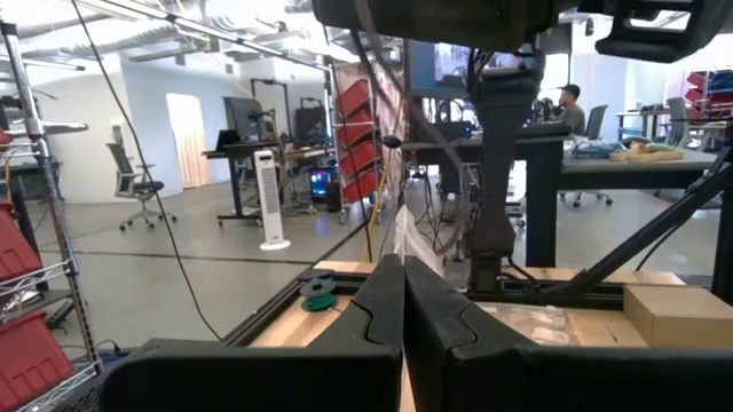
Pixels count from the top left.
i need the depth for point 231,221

16 ft

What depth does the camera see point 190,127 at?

17 ft

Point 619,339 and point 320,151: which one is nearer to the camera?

point 619,339

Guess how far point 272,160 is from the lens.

12 ft

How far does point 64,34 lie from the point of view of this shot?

15 ft

